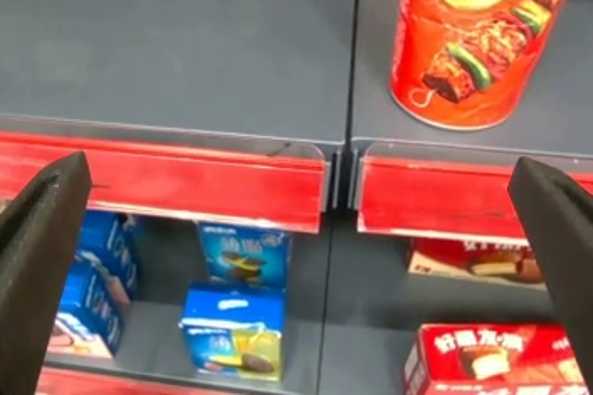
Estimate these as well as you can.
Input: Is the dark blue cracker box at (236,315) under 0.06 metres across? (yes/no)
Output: no
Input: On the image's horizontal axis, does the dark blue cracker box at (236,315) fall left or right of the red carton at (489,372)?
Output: left
